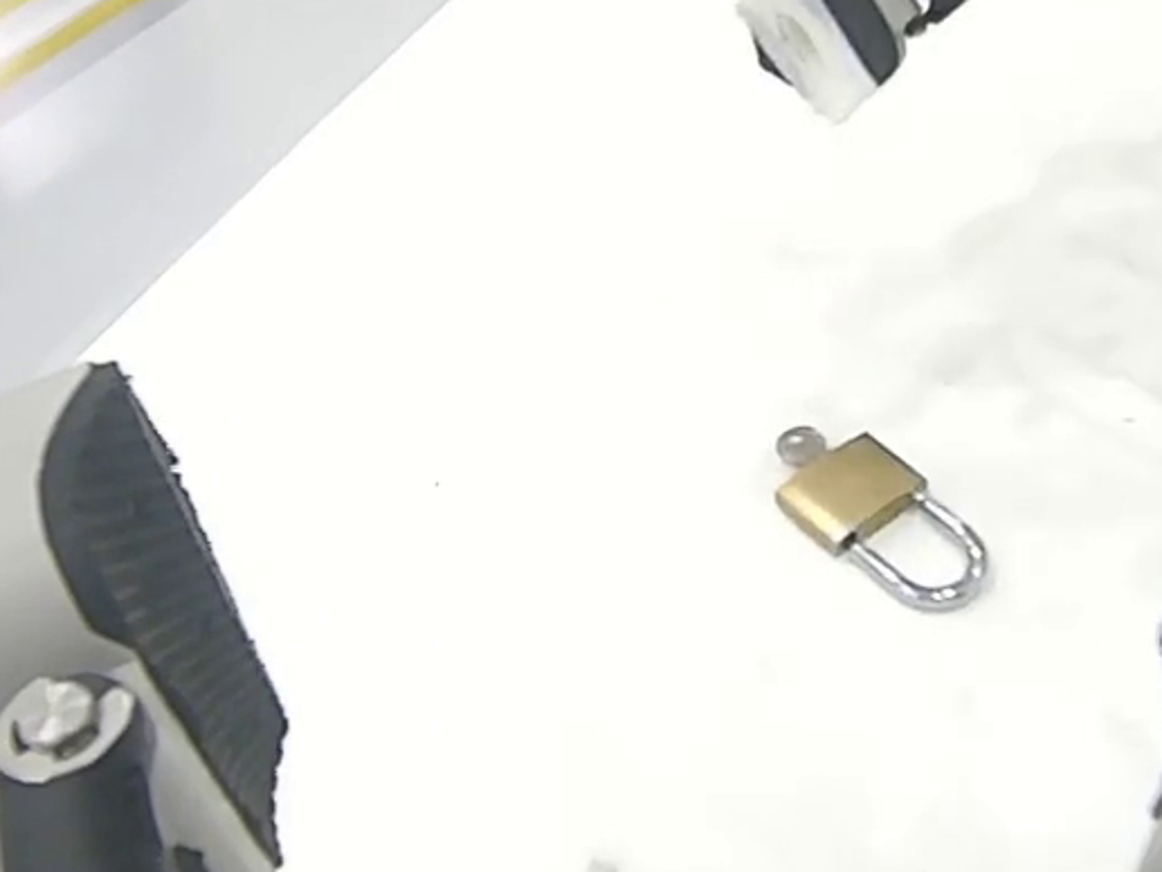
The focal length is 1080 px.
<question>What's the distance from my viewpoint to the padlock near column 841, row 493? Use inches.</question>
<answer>about 15.0 inches</answer>
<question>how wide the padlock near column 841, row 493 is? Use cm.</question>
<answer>about 4.0 centimeters</answer>
